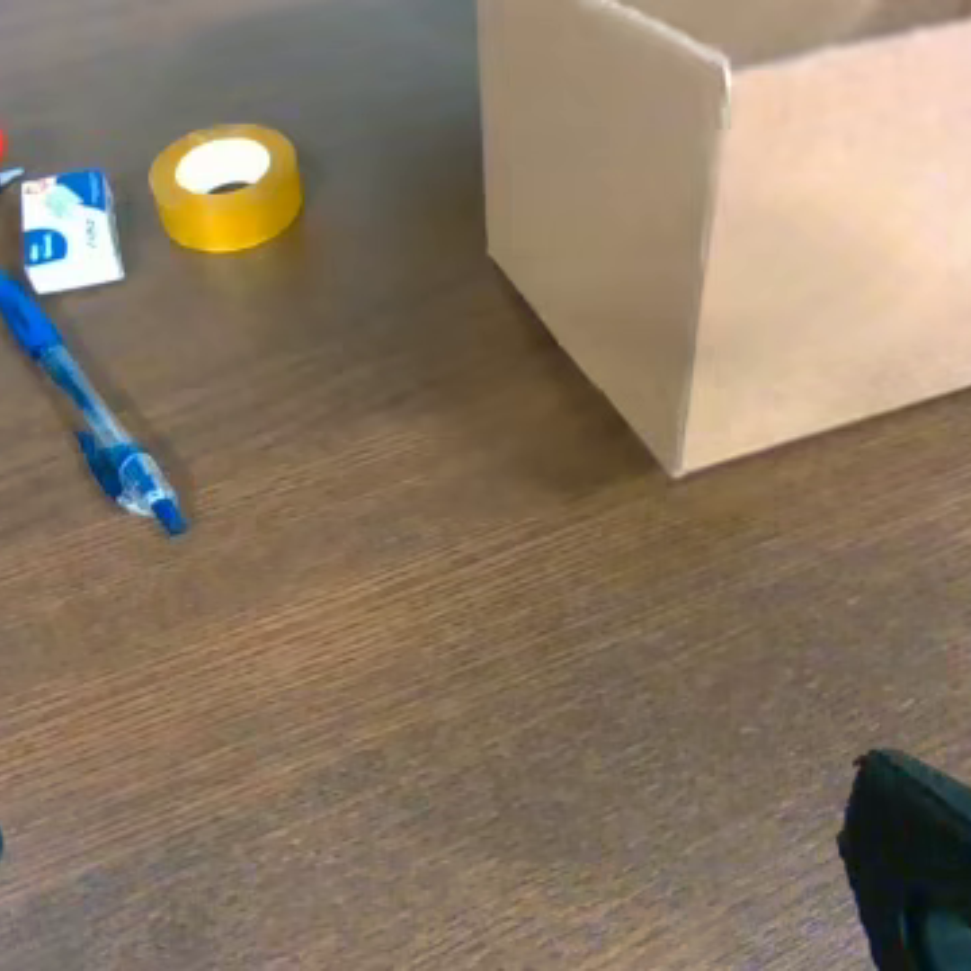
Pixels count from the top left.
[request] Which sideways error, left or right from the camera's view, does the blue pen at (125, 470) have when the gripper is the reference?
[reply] left
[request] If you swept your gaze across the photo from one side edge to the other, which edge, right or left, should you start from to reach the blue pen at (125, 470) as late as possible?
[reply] right
